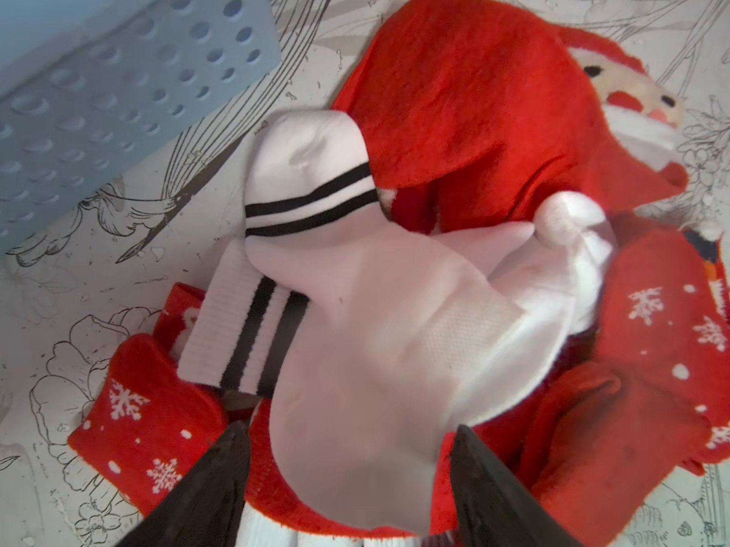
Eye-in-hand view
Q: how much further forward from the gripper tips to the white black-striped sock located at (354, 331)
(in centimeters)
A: About 1.5 cm.
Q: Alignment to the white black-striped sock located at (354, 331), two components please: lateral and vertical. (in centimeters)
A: 0.1 cm right, 2.8 cm up.
